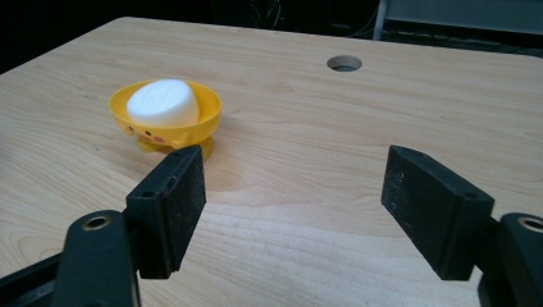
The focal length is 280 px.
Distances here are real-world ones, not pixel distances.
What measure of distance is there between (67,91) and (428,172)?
0.499m

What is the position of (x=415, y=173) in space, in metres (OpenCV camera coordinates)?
(0.043, 0.006, 0.083)

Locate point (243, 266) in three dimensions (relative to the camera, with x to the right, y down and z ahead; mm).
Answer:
(-20, 84, 206)

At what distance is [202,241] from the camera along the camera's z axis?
0.223 m

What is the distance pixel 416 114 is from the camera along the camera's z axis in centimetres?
31.1

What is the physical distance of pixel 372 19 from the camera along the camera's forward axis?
1.753m

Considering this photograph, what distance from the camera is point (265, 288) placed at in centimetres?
19.4

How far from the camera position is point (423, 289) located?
0.184m

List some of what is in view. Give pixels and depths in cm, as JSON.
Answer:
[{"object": "bowl", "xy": [182, 136], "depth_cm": 24.8}]

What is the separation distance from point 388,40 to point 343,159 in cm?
182.6

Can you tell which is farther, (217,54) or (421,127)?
(217,54)

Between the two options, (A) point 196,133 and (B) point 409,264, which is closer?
(B) point 409,264

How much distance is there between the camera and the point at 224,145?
30.1 centimetres

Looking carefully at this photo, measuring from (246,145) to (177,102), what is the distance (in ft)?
0.271

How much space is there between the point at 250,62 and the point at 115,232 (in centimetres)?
40.1

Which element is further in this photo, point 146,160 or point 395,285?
point 146,160

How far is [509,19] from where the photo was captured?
1287 millimetres

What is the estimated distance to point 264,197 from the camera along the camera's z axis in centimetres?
24.8
